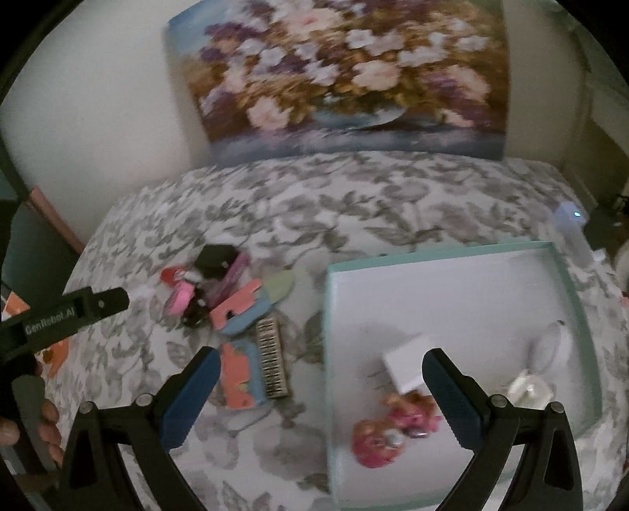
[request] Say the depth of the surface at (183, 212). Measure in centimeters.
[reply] The range from the camera to the surface at (183, 212) is 42.3 cm.
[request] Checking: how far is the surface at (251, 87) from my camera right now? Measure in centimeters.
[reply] The camera is separated from the surface at (251, 87) by 35.5 cm.
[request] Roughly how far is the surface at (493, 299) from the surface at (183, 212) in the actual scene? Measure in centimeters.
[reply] As the crow flies, the surface at (493, 299) to the surface at (183, 212) is 51.3 cm.
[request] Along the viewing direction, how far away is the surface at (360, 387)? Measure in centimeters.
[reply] The camera is separated from the surface at (360, 387) by 18.7 cm.
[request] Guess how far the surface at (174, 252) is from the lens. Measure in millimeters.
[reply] The z-distance from the camera to the surface at (174, 252) is 356 mm.
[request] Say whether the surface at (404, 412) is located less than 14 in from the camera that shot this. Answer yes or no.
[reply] yes
